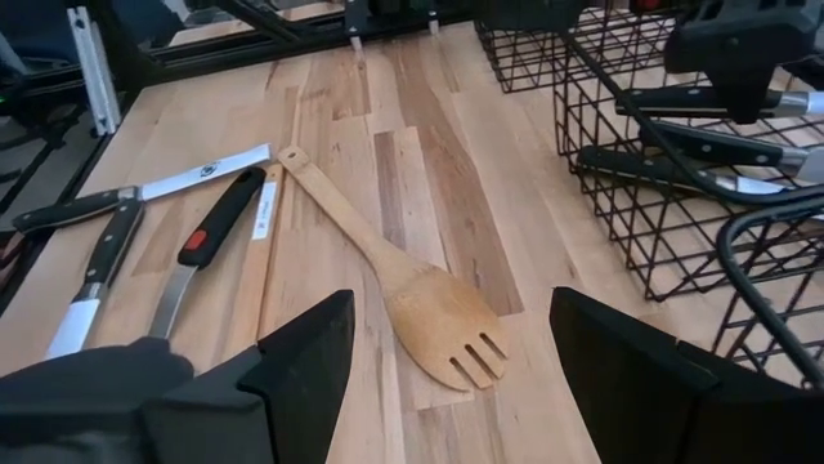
Input: If a tool must reach the black-handled knife @ (x=708, y=146) from the side not facing the pale slotted wooden spatula @ (x=444, y=321), is that left or right, from the camera's view?
[A] right [B] left
Output: A
Input: From the camera's viewpoint, would 'go right of the pale slotted wooden spatula @ (x=444, y=321)' be a good hint for finding the black-handled knife @ (x=708, y=146)?
[A] no [B] yes
Output: B
Input: Compared with the pale slotted wooden spatula @ (x=444, y=321), does the black-handled knife @ (x=708, y=146) have more room between it and the photo's top edge?
[A] no [B] yes
Output: A
